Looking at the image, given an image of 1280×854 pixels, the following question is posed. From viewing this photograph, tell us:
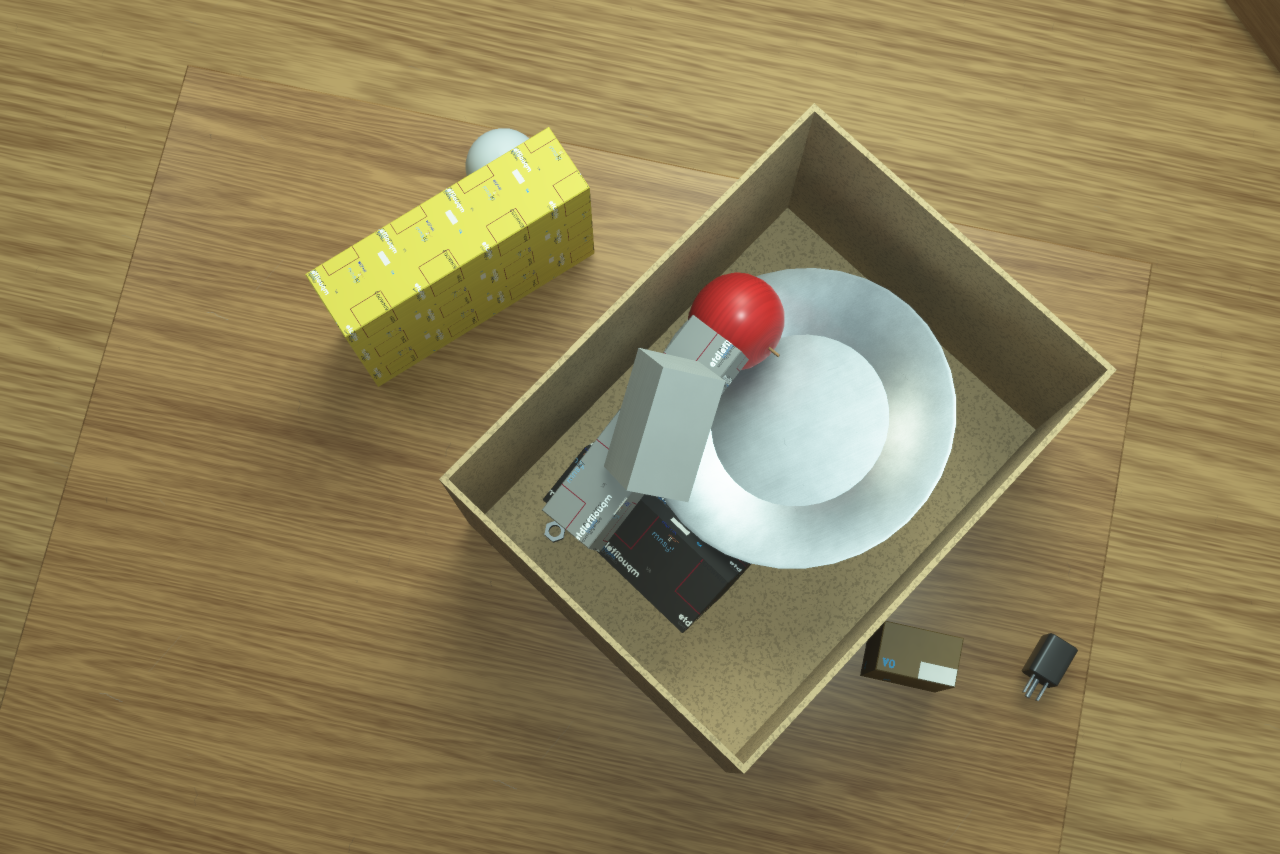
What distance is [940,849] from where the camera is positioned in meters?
1.33

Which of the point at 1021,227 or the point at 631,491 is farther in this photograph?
the point at 1021,227

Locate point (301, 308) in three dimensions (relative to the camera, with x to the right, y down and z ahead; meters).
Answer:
(-0.296, -0.104, 1.422)

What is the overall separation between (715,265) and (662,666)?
34.0 cm

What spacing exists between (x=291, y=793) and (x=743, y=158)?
129.5cm

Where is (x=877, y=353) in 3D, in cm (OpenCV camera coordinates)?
(18.9, -5.9, 129.4)

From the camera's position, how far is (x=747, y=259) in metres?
1.43

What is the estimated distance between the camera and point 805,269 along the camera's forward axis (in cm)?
132.0

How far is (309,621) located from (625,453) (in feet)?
1.16

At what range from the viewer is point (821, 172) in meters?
1.31

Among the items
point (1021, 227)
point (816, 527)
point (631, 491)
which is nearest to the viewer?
point (631, 491)

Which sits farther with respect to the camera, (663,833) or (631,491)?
(663,833)

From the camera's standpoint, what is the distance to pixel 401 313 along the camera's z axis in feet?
4.17

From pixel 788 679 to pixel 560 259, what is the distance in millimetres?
404

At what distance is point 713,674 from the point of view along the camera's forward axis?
4.449ft

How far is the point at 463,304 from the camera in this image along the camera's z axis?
1.34 metres

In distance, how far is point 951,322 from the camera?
135.3 centimetres
